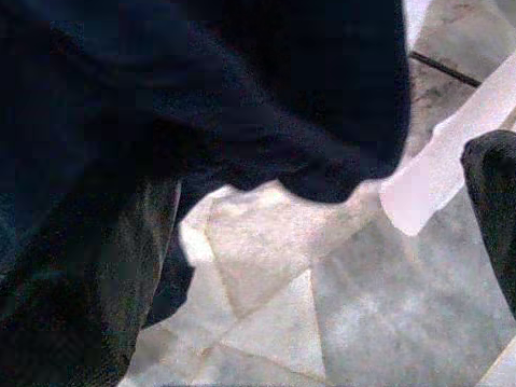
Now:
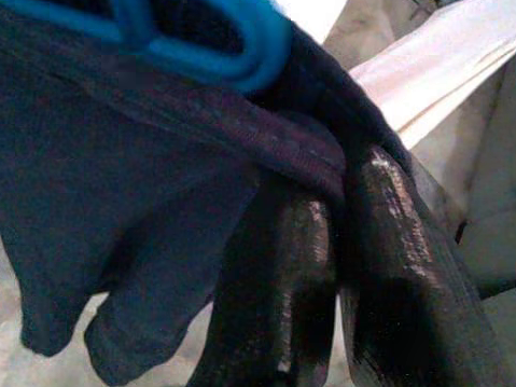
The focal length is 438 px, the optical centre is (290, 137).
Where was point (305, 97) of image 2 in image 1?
moved
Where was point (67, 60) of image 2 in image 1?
moved
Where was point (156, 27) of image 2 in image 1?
moved
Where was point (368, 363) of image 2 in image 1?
on the gripper
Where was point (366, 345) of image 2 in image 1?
on the gripper
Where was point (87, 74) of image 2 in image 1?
moved
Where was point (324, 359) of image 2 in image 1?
on the gripper
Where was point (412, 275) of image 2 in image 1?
on the gripper
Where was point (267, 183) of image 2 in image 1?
on the gripper
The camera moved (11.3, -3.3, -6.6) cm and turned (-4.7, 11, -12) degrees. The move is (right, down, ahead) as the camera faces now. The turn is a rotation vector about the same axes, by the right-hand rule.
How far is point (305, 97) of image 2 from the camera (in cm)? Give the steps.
Same point in image 1: it moved, so can't triangulate
Depth by eye ≈ 8.7 cm
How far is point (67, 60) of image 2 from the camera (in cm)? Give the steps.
Same point in image 1: it moved, so can't triangulate
Depth by eye ≈ 8.1 cm
